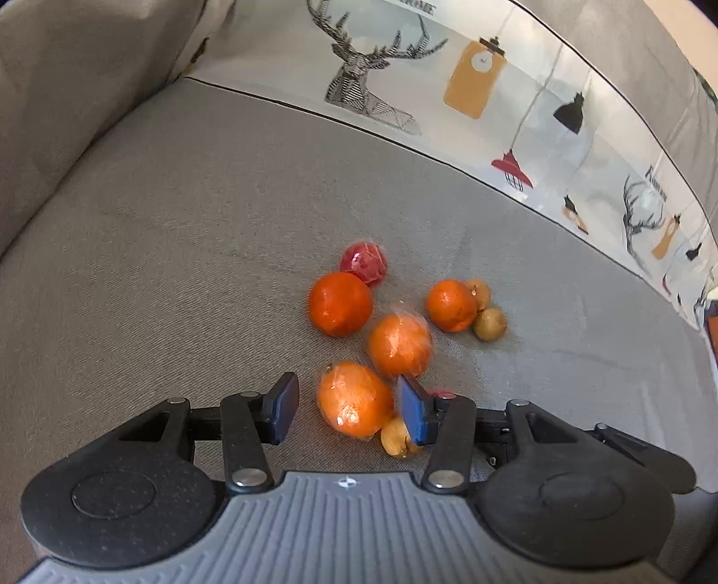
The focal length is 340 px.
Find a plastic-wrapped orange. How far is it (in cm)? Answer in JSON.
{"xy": [355, 400], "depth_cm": 16.2}
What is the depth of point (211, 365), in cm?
16.7
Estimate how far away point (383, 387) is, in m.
0.171
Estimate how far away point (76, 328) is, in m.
0.140
